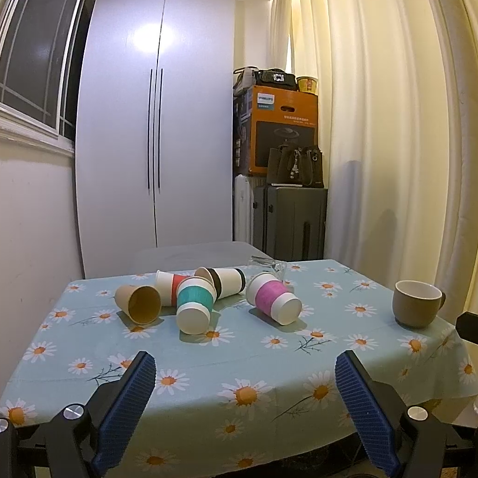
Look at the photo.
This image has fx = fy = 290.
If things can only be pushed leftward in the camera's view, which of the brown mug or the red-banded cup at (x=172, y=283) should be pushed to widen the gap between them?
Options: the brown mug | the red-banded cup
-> the red-banded cup
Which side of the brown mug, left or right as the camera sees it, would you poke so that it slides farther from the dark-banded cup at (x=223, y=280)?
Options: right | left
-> left
